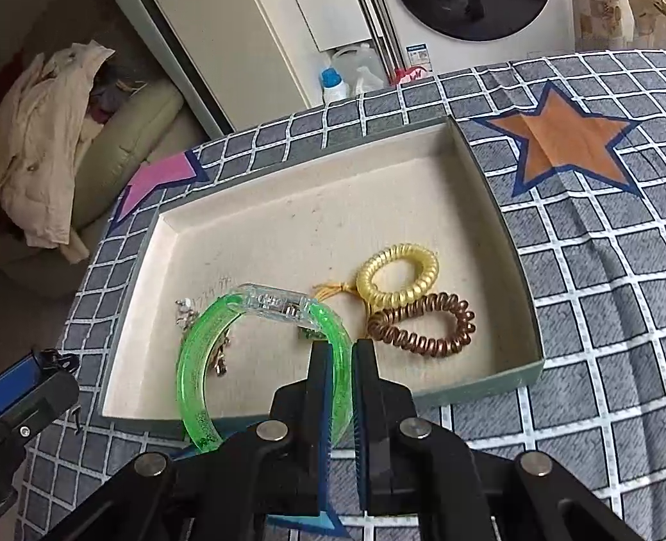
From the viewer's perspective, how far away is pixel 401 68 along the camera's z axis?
1.093m

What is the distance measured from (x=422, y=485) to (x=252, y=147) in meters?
0.418

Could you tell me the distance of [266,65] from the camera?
0.943m

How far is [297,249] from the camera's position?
30.6cm

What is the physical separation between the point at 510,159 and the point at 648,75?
0.221m

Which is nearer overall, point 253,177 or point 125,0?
point 253,177

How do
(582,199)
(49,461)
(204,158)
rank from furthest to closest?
(204,158) > (49,461) > (582,199)

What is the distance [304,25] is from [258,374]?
3.987ft

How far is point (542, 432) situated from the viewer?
0.172 metres

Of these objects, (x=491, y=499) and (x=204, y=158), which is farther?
(x=204, y=158)

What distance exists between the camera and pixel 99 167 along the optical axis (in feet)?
2.817

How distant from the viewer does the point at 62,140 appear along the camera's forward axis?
85.2cm

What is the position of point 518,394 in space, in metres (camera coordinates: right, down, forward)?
(0.100, 0.068, 0.189)

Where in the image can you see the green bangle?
[247, 349]

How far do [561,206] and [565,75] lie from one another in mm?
186

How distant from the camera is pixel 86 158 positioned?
0.891m

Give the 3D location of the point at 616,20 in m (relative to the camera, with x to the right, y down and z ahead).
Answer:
(0.935, -0.810, 0.846)

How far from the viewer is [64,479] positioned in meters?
0.260
